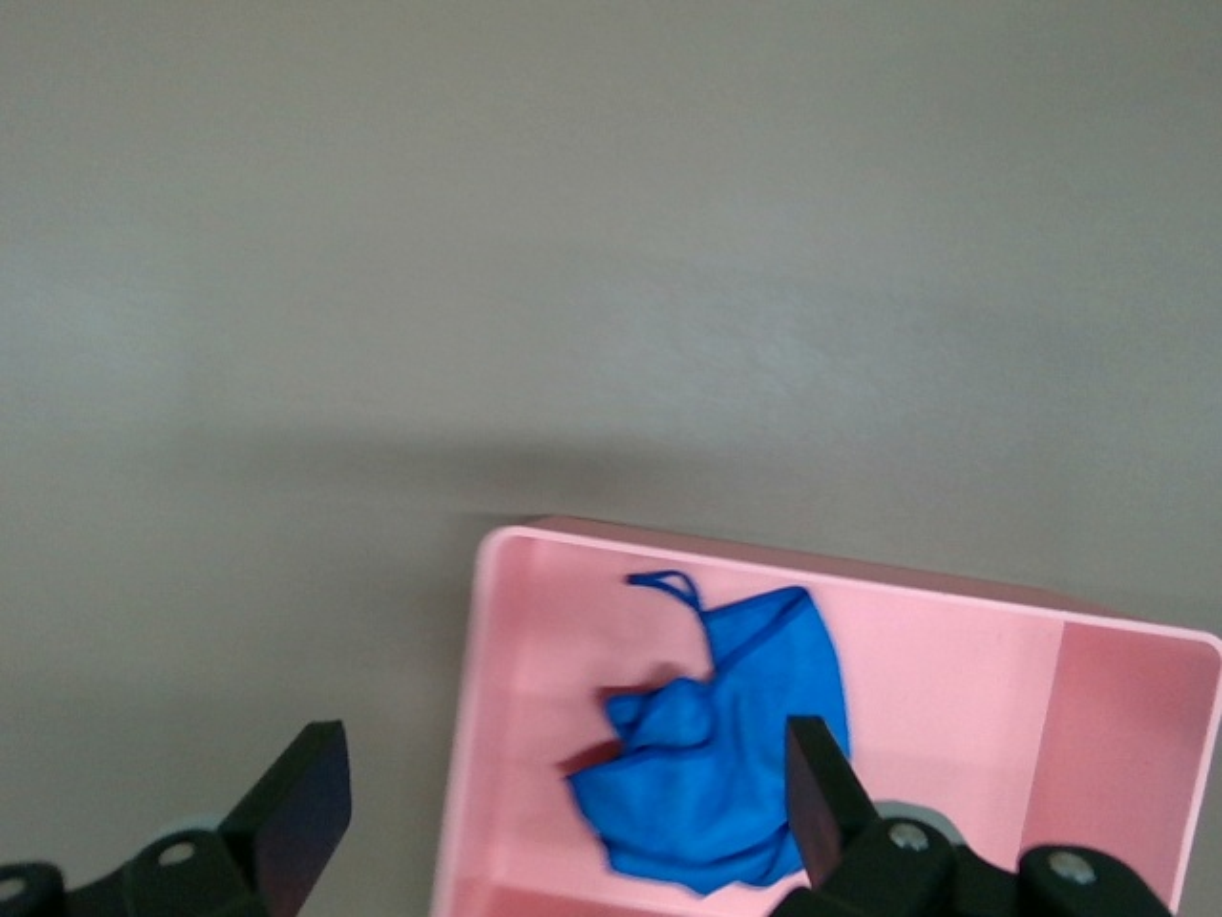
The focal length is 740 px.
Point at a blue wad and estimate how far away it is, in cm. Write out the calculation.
Location: (734, 757)
Edges: (674, 881), (758, 595)
Span in pixels = sqrt((758 - 674)^2 + (881 - 595)^2) = 298 px
Physical span: about 15.7 cm
Depth = focal length * physical span / span in pixels = 740 * 15.7 / 298 = 39.0 cm
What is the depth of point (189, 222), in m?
0.410
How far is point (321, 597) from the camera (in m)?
0.424
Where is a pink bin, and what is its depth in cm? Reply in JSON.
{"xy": [953, 667], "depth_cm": 41.6}
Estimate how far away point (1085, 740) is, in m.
0.385
